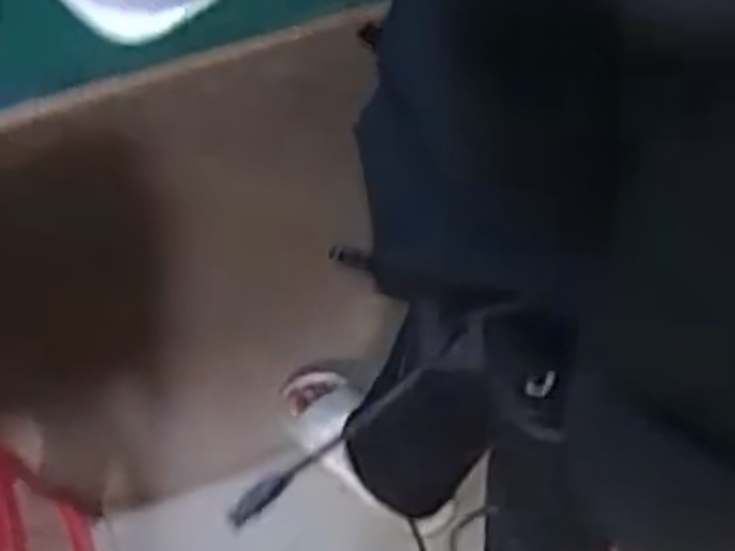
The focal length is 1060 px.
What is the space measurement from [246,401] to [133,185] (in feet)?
1.285

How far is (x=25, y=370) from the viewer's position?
140.1 cm

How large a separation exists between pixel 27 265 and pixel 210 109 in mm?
389

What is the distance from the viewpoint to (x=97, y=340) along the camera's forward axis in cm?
147.2

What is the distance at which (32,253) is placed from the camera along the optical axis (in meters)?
1.516

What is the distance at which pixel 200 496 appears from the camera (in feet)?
4.540

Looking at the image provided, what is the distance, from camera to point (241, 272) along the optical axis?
1.591 m

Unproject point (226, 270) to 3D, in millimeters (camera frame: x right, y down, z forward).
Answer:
(-212, -7, 1589)

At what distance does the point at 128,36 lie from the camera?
74.6 cm

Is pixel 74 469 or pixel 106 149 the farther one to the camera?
pixel 106 149

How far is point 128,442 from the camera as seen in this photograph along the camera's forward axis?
139.6cm

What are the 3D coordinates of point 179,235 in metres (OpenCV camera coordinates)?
(-0.285, -0.061, 1.600)

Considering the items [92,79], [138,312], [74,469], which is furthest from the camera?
[138,312]

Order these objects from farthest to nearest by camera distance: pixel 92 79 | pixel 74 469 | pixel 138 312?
1. pixel 138 312
2. pixel 74 469
3. pixel 92 79

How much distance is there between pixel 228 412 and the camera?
1469 millimetres

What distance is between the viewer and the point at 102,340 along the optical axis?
147.6cm

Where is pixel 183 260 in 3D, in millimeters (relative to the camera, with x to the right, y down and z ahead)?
(-277, -23, 1586)

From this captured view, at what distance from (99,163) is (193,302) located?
0.266m

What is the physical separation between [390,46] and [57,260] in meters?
1.095

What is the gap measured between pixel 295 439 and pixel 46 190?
0.540 meters

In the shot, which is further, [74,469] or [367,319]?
[367,319]

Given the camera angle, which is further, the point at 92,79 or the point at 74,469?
the point at 74,469

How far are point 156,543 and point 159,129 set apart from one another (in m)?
0.662
